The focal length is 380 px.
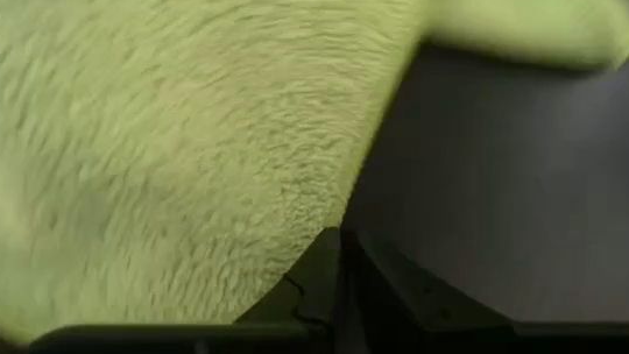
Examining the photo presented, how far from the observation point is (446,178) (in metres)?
0.104

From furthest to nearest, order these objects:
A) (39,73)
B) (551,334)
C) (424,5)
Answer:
(424,5) → (39,73) → (551,334)

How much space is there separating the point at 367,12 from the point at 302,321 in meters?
0.081

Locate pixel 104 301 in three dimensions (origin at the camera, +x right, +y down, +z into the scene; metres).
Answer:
(-0.050, 0.030, 0.088)

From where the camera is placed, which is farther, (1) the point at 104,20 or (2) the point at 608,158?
(2) the point at 608,158

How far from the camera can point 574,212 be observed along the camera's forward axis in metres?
0.116

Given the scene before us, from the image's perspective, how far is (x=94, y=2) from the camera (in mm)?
86

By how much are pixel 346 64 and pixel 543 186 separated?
70 mm

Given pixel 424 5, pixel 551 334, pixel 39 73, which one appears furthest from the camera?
pixel 424 5

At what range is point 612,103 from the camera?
12.0 cm

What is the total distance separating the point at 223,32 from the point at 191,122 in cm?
2.4

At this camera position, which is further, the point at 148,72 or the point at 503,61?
the point at 503,61

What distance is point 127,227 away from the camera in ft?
0.293

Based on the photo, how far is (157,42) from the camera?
9.1 centimetres

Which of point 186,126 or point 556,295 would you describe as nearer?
point 186,126

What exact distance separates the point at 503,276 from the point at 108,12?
12.5cm

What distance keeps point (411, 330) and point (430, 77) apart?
0.071 meters

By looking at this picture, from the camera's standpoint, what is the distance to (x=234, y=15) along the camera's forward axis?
95 millimetres

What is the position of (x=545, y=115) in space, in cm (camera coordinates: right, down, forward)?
(6.9, -1.8, 11.3)

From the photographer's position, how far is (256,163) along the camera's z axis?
97 millimetres

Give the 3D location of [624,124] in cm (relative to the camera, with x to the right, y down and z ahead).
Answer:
(10.0, -1.7, 12.1)

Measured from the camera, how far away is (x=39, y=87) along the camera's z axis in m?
0.084

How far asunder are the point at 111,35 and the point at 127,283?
0.059 m
